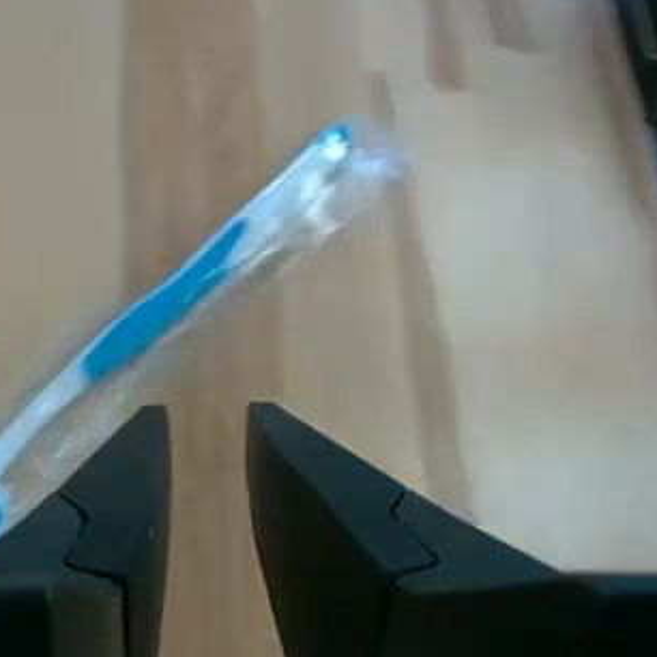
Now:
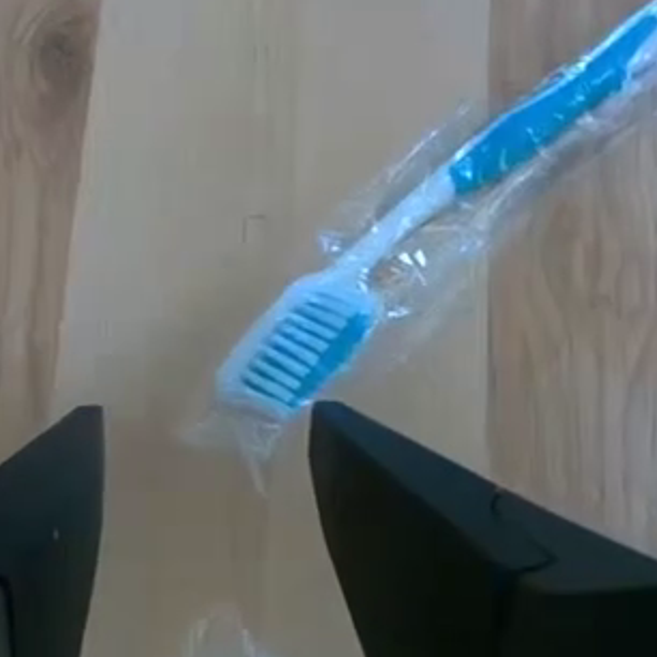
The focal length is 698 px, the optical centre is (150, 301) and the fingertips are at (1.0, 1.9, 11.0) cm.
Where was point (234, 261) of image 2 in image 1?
out of view
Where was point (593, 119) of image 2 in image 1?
[202, 308]
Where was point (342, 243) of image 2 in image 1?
out of view
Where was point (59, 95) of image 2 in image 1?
out of view
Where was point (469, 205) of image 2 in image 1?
[103, 388]
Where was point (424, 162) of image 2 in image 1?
[63, 352]
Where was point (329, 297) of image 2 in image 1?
out of view
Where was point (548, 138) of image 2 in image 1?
[165, 328]
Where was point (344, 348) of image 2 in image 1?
out of view
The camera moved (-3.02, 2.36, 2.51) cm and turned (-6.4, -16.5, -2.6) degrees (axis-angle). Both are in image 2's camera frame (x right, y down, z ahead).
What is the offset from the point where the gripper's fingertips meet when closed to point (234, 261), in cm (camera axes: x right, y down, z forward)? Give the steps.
Match in image 1: out of view, so can't triangulate
Depth ≈ 14.2 cm
Right of the camera = (x - centre x) * depth / focal length = (234 - 150) * 14.2 / 698 = 1.7 cm
Down from the camera = (y - centre y) * depth / focal length = (261 - 301) * 14.2 / 698 = -0.8 cm
Offset = (right, down, depth) - fingertips = (1.7, -0.8, 14.2) - (1.0, 1.9, 11.0) = (0.7, -2.7, 3.2) cm
Between the fingers? no
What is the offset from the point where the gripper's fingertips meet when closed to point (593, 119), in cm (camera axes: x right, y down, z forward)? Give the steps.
Match in image 1: (202, 308)
Lens distortion: small
With the camera's turn undone = (202, 308) rotated by (6.4, 16.5, 2.6) degrees = (417, 234)
Disparity in x = 417 - 593 = -176 px
Pixels from centre = 417 - 150 = 267 px
Depth = (focal length * move right - pixels from centre * move ahead) / disparity = (698 * (-3.02) - 267 * 2.51) / (-176) = (-2107.96 - 670.17) / (-176) = -2778.13 / (-176) = 15.8 cm
Right of the camera ≈ 10.2 cm
Down from the camera ≈ -4.2 cm
Offset = (right, down, depth) - fingertips = (10.2, -4.2, 15.8) - (1.0, 1.9, 11.0) = (9.2, -6.1, 4.8) cm
Between the fingers? no
